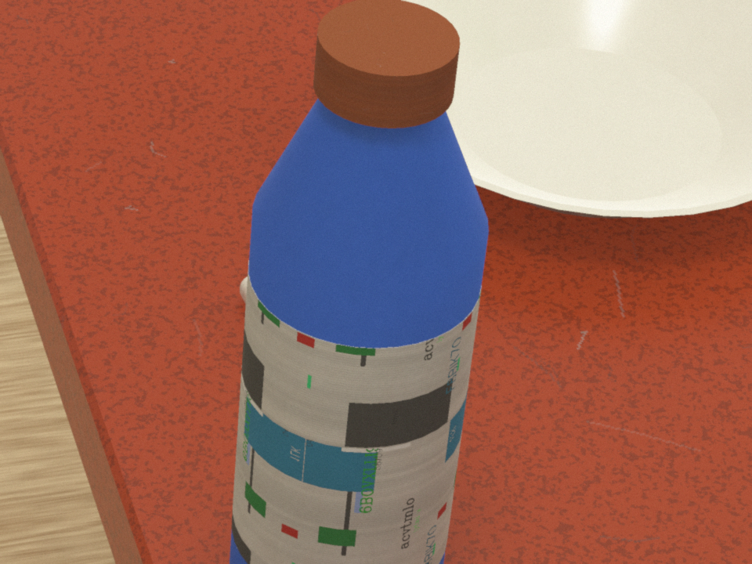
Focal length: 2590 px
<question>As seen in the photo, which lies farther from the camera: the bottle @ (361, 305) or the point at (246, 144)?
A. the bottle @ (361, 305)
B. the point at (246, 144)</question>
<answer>B</answer>
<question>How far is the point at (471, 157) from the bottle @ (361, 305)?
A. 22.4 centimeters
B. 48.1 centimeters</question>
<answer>A</answer>
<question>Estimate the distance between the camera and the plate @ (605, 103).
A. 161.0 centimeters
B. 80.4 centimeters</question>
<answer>B</answer>
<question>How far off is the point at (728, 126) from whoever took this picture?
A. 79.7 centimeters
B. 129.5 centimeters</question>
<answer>A</answer>
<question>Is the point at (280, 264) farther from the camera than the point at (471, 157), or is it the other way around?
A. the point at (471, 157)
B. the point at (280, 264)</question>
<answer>A</answer>
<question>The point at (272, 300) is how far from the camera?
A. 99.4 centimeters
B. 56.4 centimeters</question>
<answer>B</answer>
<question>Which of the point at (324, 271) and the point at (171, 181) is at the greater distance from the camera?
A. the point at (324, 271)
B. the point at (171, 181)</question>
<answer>B</answer>
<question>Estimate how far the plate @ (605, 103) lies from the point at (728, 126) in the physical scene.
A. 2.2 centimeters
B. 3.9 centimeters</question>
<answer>B</answer>
